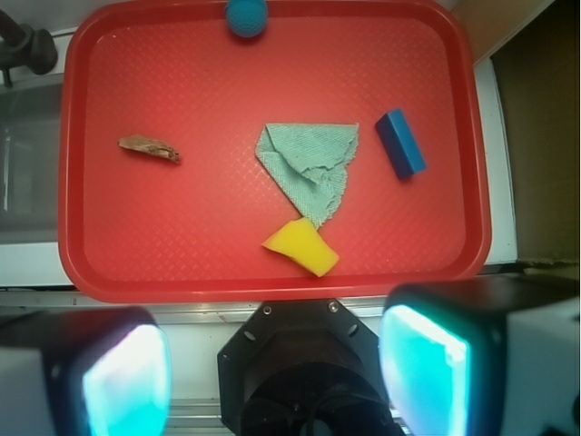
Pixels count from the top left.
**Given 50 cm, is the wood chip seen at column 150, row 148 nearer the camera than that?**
Yes.

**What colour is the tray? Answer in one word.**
Red

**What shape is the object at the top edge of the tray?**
It is round, like a ball.

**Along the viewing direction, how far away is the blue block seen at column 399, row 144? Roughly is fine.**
27 cm.

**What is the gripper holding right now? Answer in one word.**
Nothing

